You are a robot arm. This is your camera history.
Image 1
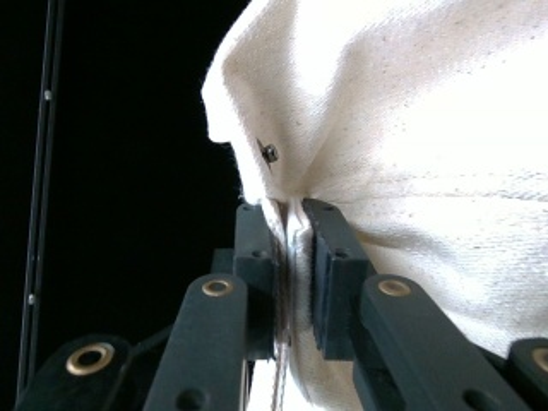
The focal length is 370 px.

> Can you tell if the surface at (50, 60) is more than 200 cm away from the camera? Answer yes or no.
No.
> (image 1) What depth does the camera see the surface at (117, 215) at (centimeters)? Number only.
108.3
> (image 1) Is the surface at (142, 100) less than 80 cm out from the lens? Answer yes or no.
No.
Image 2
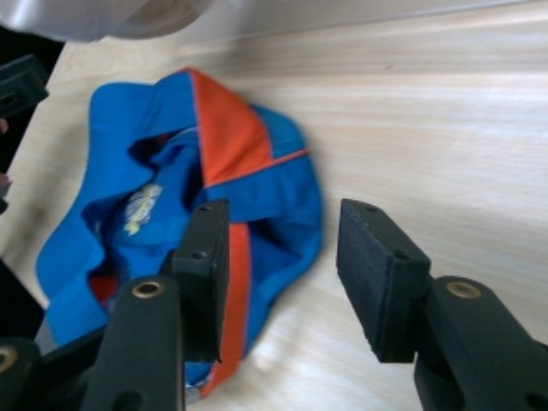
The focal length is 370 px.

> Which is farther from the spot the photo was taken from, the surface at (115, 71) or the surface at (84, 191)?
surface at (115, 71)
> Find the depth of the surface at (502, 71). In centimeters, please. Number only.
15.5
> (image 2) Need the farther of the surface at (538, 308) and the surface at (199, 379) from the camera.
surface at (199, 379)
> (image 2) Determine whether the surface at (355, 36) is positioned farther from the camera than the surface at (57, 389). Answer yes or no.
Yes.
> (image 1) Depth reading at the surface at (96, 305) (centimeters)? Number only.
105.7
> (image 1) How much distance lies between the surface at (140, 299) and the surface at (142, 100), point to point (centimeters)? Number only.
60.8
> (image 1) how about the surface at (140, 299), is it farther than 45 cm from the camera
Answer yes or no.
Yes.
